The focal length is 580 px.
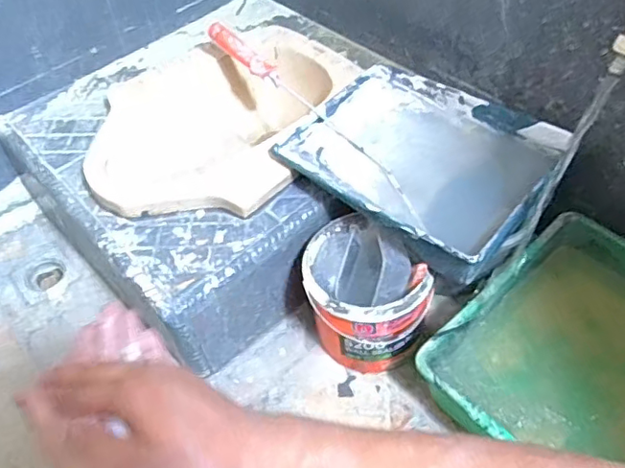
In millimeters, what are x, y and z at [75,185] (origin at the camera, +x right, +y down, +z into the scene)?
(-392, -80, 958)

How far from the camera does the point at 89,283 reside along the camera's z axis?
108.9cm

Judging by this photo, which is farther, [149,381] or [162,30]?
[162,30]

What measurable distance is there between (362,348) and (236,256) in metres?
0.231

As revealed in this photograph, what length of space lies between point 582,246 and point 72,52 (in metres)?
0.985

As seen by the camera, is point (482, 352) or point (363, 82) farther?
point (363, 82)

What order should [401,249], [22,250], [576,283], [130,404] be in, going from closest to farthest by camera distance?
[130,404]
[401,249]
[576,283]
[22,250]

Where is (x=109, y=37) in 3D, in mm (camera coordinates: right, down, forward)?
(-401, -388, 1147)

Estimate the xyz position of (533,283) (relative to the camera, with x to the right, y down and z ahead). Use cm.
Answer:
(35.7, 8.0, 93.7)

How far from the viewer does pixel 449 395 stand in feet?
2.517

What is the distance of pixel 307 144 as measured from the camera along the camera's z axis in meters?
0.907

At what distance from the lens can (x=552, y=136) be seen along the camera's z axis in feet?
2.800

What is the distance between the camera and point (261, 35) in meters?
1.124

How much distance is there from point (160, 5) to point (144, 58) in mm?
110

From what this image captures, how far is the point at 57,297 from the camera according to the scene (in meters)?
1.070

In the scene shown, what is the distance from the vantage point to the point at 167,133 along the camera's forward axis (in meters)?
1.033

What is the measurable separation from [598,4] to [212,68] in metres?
0.664

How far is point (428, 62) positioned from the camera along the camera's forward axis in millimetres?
1037

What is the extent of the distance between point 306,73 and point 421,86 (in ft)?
0.719

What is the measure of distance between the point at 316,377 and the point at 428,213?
31.7 cm

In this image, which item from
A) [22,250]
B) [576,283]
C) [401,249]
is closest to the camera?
[401,249]

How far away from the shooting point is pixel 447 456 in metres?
0.330

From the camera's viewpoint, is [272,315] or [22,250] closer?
[272,315]
